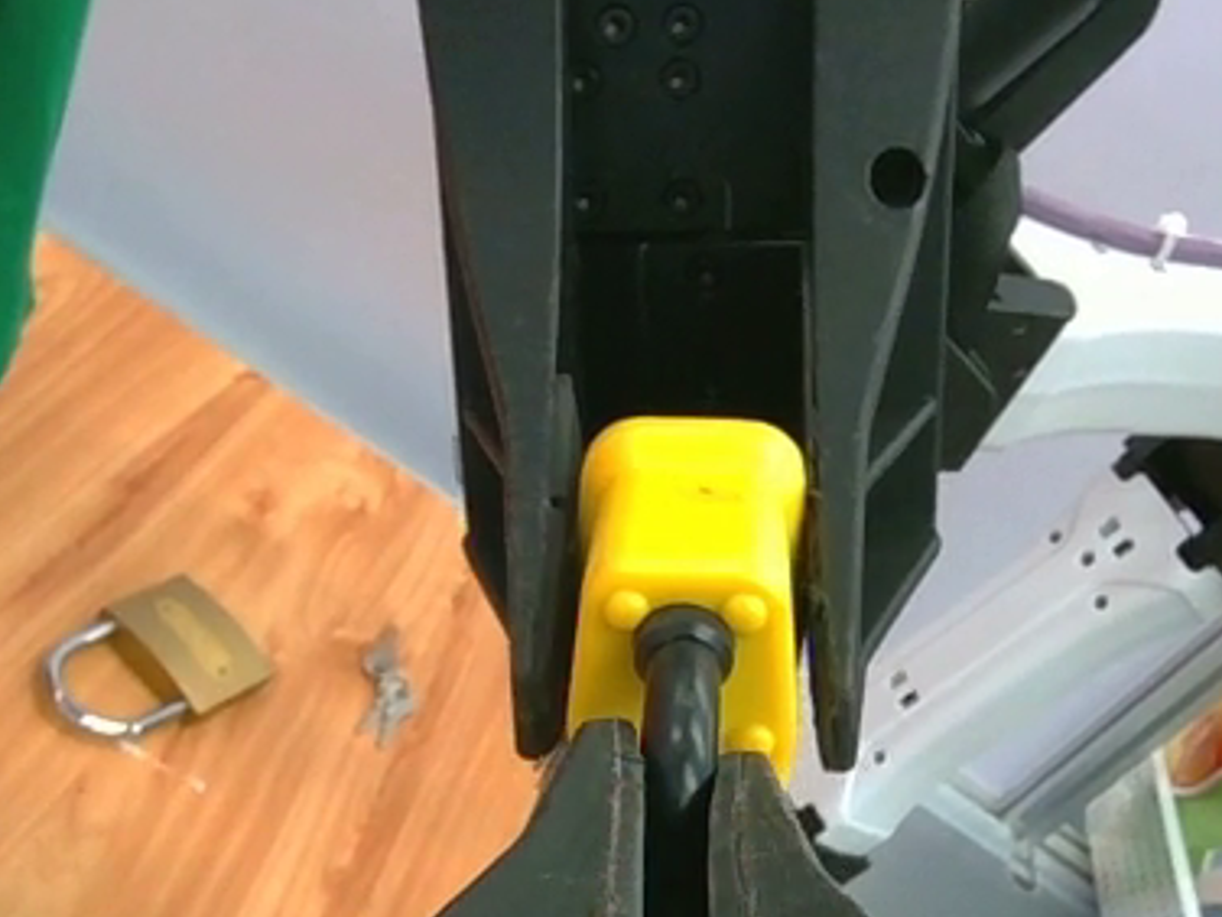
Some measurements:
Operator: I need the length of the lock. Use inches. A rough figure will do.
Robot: ~4 inches.
